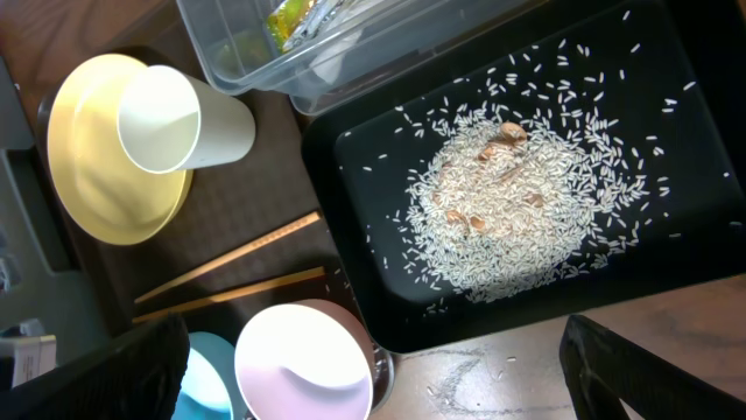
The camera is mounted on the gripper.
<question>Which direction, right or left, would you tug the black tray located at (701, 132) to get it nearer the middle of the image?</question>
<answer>Left</answer>
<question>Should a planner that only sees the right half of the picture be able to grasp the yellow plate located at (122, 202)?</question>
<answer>No</answer>
